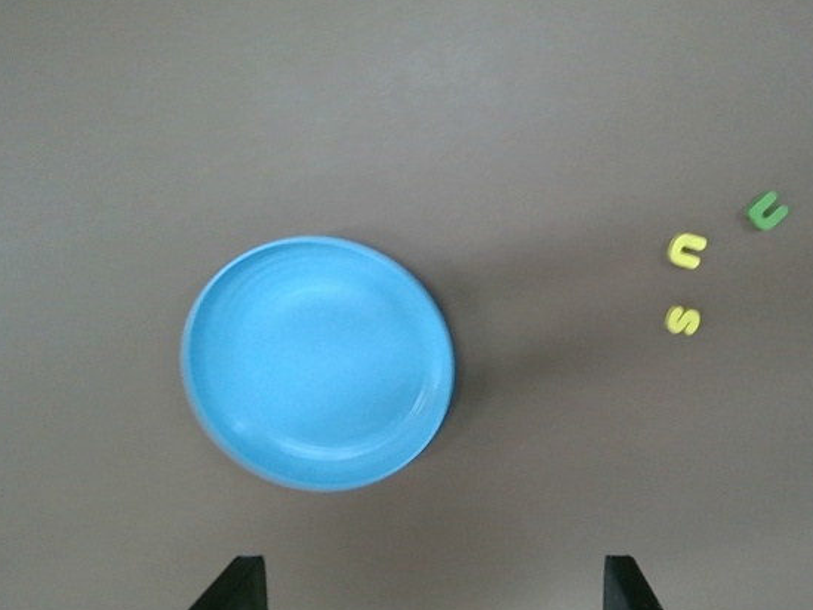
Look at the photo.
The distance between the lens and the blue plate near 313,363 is 442 millimetres.
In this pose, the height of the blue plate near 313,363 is 23 millimetres.
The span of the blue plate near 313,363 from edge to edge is 198 millimetres.
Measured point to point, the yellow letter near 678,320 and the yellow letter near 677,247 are 57 millimetres apart.
